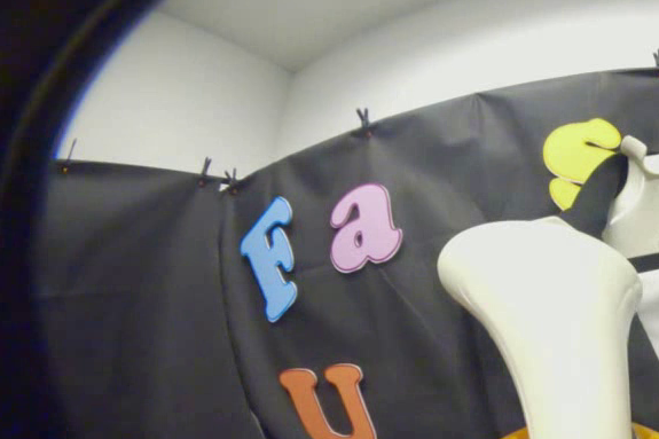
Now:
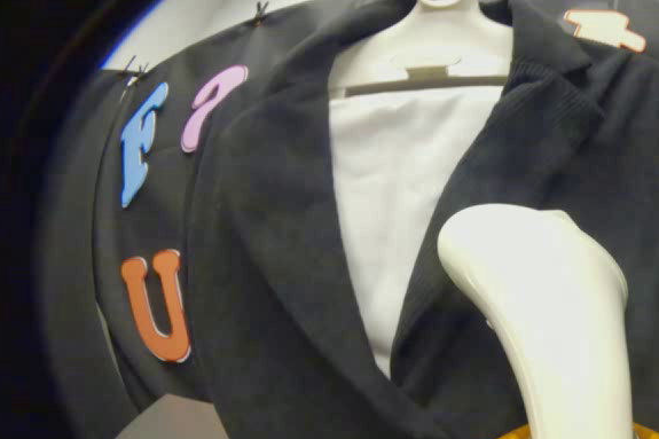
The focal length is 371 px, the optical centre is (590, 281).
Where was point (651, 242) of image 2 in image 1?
out of view
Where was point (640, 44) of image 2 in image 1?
out of view
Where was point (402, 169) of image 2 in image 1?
out of view
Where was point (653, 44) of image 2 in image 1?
out of view
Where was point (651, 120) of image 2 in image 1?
out of view
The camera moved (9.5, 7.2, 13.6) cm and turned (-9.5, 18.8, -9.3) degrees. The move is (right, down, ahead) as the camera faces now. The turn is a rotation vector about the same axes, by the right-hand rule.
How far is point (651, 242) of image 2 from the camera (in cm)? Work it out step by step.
In image 1: out of view, so can't triangulate
Depth ≈ 21.7 cm
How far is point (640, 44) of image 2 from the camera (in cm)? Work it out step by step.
In image 1: out of view, so can't triangulate
Depth ≈ 69.1 cm
